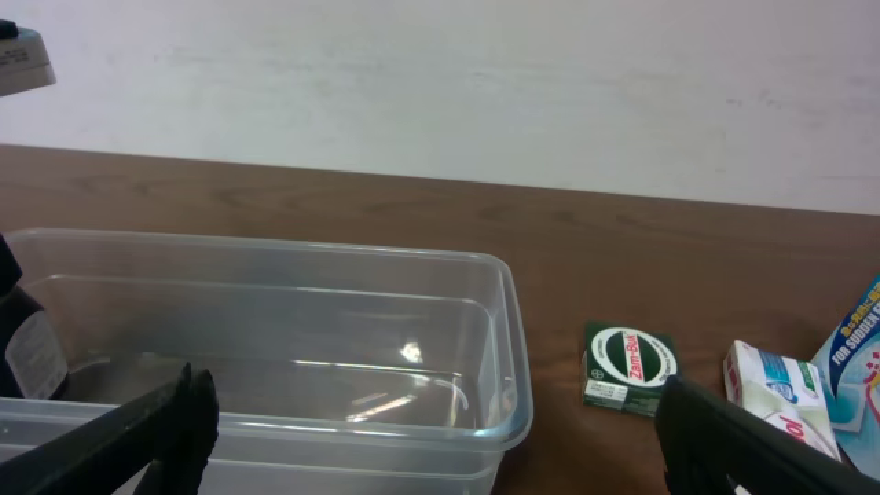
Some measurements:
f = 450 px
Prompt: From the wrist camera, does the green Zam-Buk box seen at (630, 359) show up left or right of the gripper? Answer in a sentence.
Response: To grasp the green Zam-Buk box, the jaws have to slide right.

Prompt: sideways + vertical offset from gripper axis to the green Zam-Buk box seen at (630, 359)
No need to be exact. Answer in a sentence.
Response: The in-plane displacement from the gripper axis to the green Zam-Buk box seen at (630, 359) amounts to 5 in right and 5 in down.

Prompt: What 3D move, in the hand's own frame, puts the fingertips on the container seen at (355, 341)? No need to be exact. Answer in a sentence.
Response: Measured from the fingertips in the end effector's frame, the container seen at (355, 341) lies 2 in left, 5 in down and 7 in forward.

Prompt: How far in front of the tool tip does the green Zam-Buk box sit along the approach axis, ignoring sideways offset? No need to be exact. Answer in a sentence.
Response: Projected onto the approach axis, the distance from the fingertips to the green Zam-Buk box comes to 7 in.

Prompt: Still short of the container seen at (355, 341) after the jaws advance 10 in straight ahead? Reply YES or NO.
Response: NO

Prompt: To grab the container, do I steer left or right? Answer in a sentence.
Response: The container is positioned to the gripper's left.

